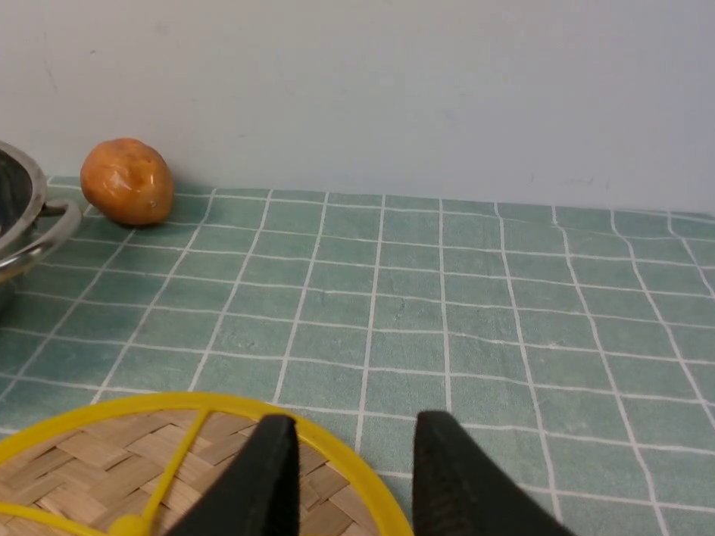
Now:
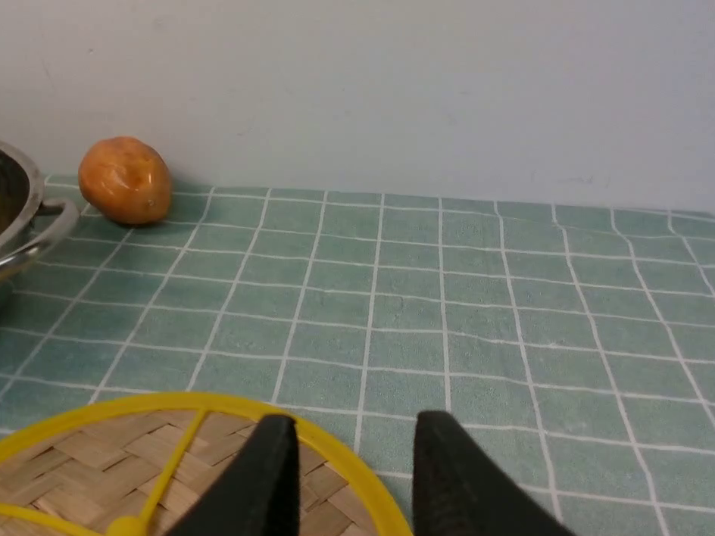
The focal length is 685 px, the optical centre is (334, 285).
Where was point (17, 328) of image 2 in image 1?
[20, 329]
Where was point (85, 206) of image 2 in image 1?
[88, 207]
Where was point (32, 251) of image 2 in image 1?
[35, 252]
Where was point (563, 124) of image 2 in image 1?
[564, 126]
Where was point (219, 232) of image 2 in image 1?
[220, 232]
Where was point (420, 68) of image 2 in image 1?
[421, 70]
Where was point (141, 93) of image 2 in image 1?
[143, 95]
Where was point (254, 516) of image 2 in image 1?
on the gripper
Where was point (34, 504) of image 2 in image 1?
[37, 503]
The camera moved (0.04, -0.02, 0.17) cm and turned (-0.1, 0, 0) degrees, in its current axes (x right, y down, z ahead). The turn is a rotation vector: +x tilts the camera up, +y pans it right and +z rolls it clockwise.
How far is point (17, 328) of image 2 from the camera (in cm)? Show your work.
Match in image 1: (20, 329)
Lens distortion: small
With the camera's turn undone = (20, 329) rotated by (0.1, 0, 0) degrees = (20, 328)
Parallax in x = 20 - 17 = 3 px, too small to triangulate
Depth by eye ≈ 39.0 cm
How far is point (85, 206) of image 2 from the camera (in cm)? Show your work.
Match in image 1: (88, 207)
Lens distortion: small
With the camera's turn undone = (88, 207) rotated by (0.1, 0, 0) degrees = (88, 206)
Parallax in x = 88 - 85 = 3 px, too small to triangulate
Depth by eye ≈ 52.7 cm
